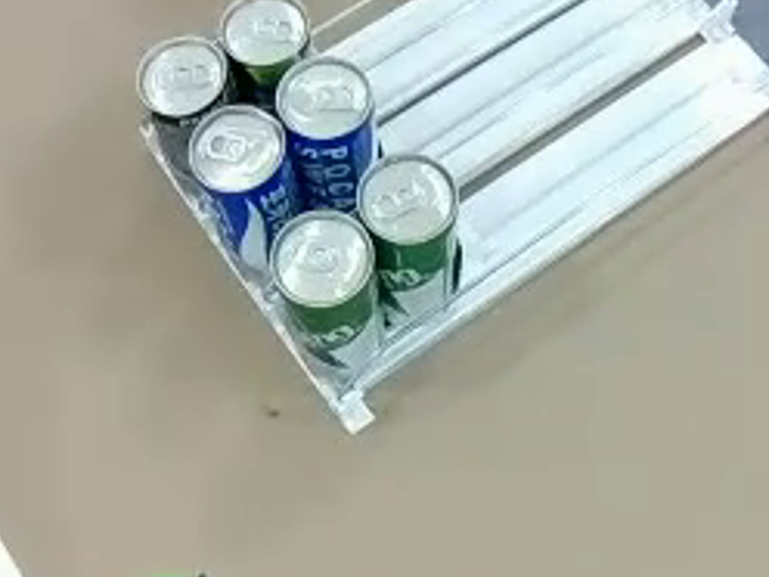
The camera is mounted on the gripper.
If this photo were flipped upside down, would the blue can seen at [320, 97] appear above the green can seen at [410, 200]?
no
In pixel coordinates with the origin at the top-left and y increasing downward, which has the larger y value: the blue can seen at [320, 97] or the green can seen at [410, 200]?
the green can
